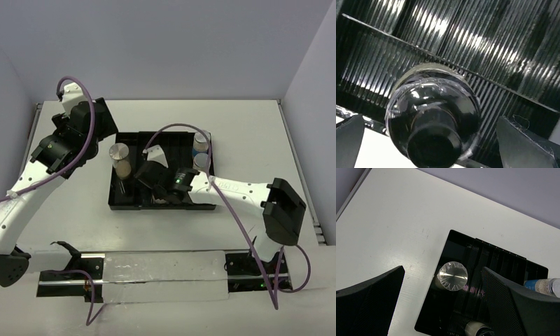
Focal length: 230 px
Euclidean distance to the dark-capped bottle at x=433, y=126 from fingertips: 47 millimeters
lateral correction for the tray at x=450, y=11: right: 17 millimeters
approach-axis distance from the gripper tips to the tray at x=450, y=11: 123 millimeters
